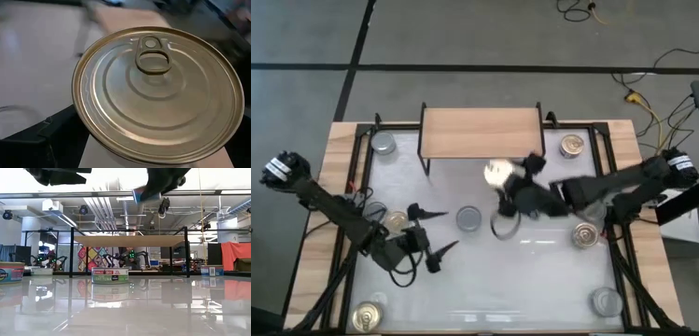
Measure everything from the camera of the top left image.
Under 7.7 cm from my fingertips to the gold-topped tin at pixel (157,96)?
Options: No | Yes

Yes

